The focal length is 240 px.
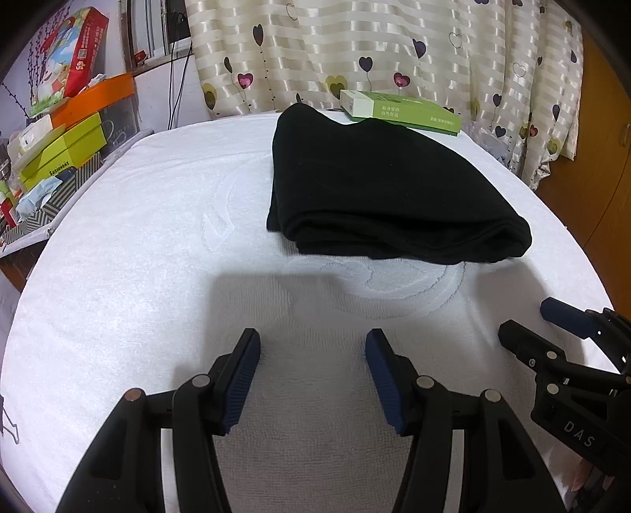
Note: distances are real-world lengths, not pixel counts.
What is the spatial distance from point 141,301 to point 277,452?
116 mm

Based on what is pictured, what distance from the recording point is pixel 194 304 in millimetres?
123

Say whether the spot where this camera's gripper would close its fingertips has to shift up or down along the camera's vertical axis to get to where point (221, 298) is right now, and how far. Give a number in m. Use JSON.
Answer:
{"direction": "up", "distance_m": 0.020}

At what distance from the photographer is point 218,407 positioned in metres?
0.063

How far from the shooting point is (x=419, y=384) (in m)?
0.069

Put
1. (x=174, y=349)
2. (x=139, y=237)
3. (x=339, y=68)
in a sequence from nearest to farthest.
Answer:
1. (x=174, y=349)
2. (x=139, y=237)
3. (x=339, y=68)

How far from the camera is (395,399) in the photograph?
6.7 centimetres

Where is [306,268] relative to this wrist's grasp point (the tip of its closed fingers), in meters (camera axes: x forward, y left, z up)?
(0.009, 0.003, 0.037)

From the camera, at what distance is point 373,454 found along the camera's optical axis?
73 millimetres

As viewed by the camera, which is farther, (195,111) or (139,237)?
(195,111)

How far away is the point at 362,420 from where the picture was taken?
3.30 inches

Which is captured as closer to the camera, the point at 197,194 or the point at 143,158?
the point at 197,194

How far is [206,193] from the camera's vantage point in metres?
0.200

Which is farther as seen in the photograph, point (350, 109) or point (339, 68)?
point (339, 68)

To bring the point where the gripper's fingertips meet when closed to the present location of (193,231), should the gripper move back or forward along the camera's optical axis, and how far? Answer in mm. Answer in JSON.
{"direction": "forward", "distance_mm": 34}

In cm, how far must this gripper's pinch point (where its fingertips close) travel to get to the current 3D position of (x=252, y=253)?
6.2

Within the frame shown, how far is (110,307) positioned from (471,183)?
28.0 centimetres

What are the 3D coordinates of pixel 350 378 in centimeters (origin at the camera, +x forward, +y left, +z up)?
(9.8, -1.7, -4.7)

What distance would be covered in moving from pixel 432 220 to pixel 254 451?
141mm

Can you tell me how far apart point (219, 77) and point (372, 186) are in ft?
1.643

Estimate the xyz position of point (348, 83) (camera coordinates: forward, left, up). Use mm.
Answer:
(482, -95, 488)

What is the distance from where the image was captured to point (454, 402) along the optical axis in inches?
2.49

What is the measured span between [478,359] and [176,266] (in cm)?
18.9

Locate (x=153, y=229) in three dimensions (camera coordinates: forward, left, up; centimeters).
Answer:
(16.9, 13.2, 3.6)

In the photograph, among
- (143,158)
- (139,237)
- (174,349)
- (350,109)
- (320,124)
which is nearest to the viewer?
(174,349)

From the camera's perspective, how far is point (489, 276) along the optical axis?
136mm

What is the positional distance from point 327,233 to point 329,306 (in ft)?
0.124
